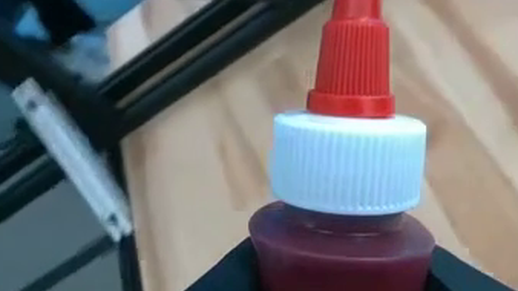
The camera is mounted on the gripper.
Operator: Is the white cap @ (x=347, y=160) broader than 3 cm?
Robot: No
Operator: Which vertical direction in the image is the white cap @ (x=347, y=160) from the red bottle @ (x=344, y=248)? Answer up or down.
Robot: Up
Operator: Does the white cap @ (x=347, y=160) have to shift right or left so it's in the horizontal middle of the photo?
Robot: Left
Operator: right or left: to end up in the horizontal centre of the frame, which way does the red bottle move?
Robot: Left
